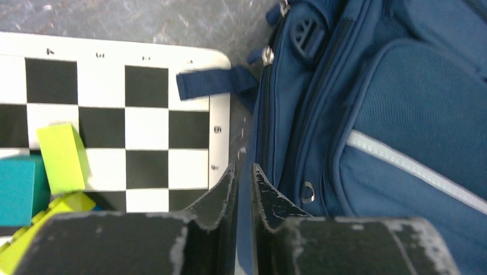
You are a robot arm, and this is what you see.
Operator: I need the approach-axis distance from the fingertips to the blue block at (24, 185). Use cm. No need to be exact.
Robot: 1 centimeter.
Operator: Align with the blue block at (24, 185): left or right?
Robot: Left.
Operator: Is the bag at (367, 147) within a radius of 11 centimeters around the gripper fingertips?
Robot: Yes.
